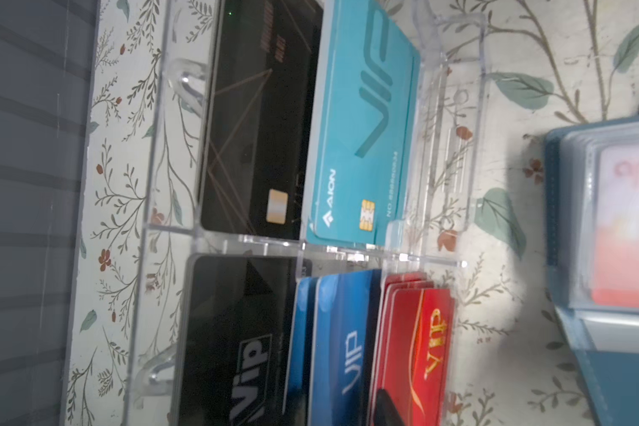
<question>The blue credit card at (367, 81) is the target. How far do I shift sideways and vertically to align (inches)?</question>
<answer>Right: 0.5in / up: 3.6in.</answer>
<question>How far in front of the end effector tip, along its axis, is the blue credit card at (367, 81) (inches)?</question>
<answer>2.2in.</answer>
